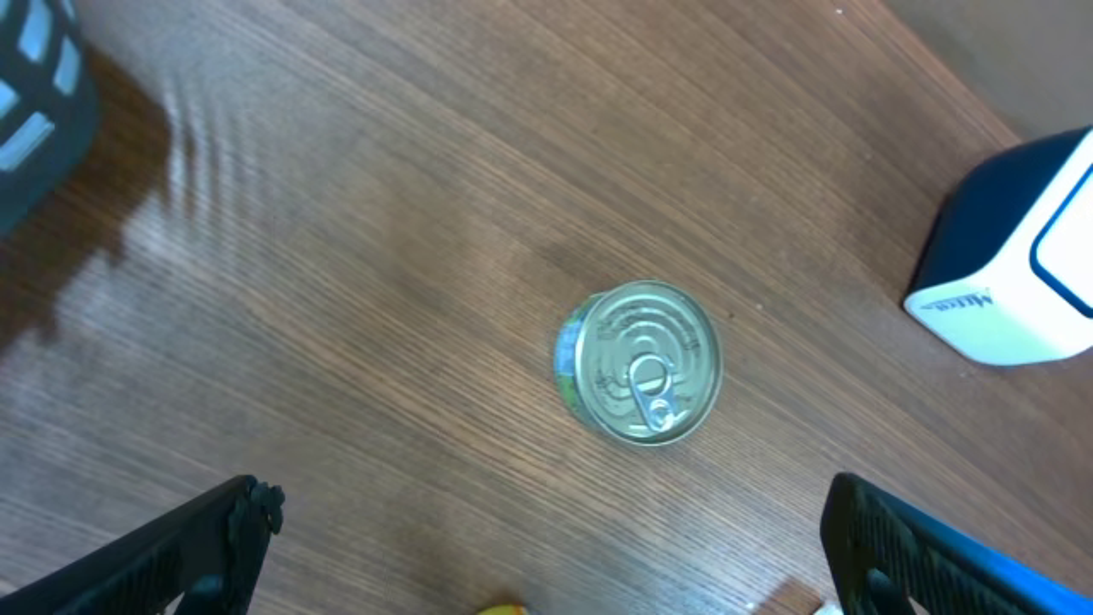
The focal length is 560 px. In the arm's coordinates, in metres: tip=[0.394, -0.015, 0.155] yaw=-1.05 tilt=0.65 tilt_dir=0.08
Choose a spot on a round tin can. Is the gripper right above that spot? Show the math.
Round tin can: at (639, 349)
Spot straight below the gripper: (431, 422)
Error right in the image ≈ 0.090 m
Error up in the image ≈ 0.035 m
Image right, in the arm's axes = (cos(yaw), sin(yaw)) = (cos(-1.05), sin(-1.05)) = (0.498, -0.867)
Image up, in the arm's axes = (-sin(yaw), cos(yaw)) = (0.867, 0.498)
Move = error right · image right + error up · image up = 0.090 · (0.498, -0.867) + 0.035 · (0.867, 0.498) = (0.075, -0.061) m
Target = tip + move = (0.394, -0.015) + (0.075, -0.061) = (0.469, -0.076) m
Distance to move = √(0.075² + (-0.061)²) = 0.097 m
Lined up (within 0.02 m)? 0.097 ≥ 0.02, so no
